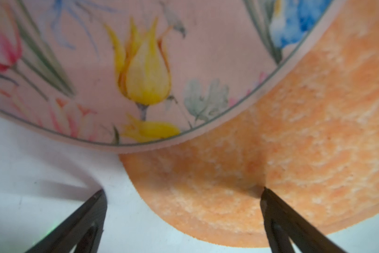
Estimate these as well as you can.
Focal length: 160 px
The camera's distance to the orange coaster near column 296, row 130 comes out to 3.2 in.
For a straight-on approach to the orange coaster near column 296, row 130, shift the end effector 2.4 in right and 1.7 in up.
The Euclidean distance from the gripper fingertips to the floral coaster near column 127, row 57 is 3.2 in.
